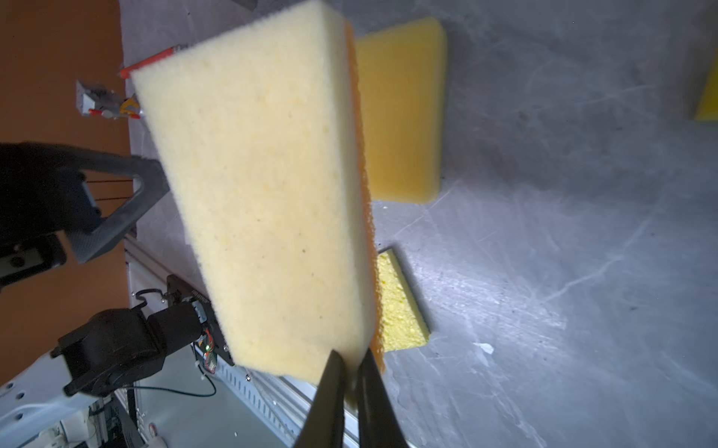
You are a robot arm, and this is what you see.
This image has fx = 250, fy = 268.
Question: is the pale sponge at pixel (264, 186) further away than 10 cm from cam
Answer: Nope

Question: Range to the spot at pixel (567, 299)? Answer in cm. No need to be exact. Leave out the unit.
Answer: 16

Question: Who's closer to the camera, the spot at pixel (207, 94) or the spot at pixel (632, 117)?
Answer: spot at pixel (207, 94)

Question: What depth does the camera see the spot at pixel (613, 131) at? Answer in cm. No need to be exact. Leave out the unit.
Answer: 14

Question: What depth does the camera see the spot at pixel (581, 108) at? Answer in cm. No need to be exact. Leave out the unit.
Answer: 15

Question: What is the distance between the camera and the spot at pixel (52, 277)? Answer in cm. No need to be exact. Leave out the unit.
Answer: 49

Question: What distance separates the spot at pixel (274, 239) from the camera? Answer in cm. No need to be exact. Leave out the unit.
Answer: 8

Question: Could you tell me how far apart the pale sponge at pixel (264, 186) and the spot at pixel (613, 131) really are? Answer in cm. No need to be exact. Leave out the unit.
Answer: 19

